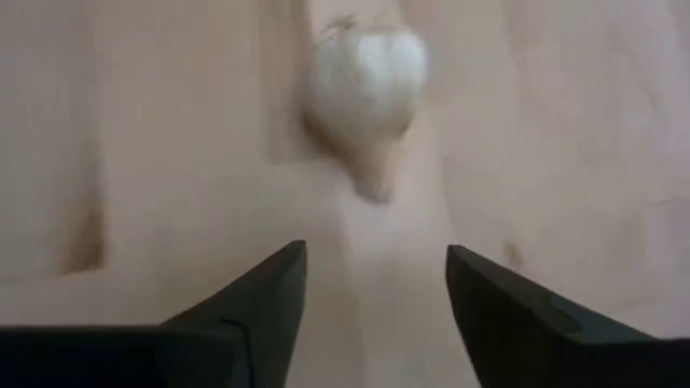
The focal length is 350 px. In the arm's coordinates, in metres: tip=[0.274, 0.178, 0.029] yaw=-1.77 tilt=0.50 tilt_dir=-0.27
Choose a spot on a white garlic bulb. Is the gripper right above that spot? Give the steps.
White garlic bulb: at (368, 71)
Where the gripper would land: (367, 252)
Offset right in the image ≈ -0.005 m
Offset up in the image ≈ 0.058 m
Image right, in the arm's axes = (cos(yaw), sin(yaw)) = (cos(-1.77), sin(-1.77)) = (-0.198, -0.980)
Image up, in the arm's axes = (-sin(yaw), cos(yaw)) = (0.980, -0.198)
Move = offset right × image right + offset up × image up = -0.005 × (-0.198, -0.980) + 0.058 × (0.980, -0.198) = (0.058, -0.007) m
Goal = tip + move = (0.274, 0.178) + (0.058, -0.007) = (0.332, 0.171) m
Distance to move = √(0.058² + (-0.007)²) = 0.058 m
Lined up (within 0.02 m)? 0.058 ≥ 0.02, so no
